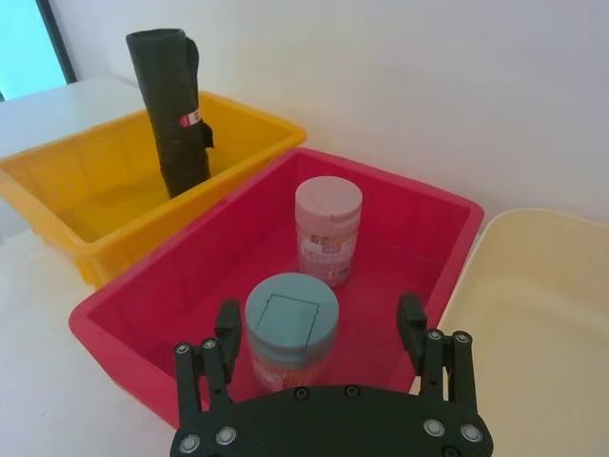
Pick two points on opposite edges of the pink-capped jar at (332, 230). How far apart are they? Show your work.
True span ≈ 4.5 cm
Endpoints: (296, 226), (357, 234)
Span in the image = sqrt((357 - 296)^2 + (234 - 226)^2) = 62 px
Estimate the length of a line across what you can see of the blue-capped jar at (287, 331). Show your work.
True span ≈ 4.5 cm
Endpoints: (247, 336), (337, 325)
Span in the image = sqrt((337 - 247)^2 + (336 - 325)^2) = 91 px
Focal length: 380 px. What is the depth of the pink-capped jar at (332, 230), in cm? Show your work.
Distance = focal length * true span / span in the image = 380 * 4.5 / 62 = 27.6 cm
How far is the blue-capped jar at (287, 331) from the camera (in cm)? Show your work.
Distance = focal length * true span / span in the image = 380 * 4.5 / 91 = 18.8 cm
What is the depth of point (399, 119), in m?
0.368
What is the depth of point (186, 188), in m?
0.368
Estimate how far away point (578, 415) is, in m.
0.236
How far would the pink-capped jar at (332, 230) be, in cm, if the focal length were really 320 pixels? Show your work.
Distance = focal length * true span / span in the image = 320 * 4.5 / 62 = 23.2 cm
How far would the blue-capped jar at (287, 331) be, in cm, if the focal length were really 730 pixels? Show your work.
Distance = focal length * true span / span in the image = 730 * 4.5 / 91 = 36.1 cm
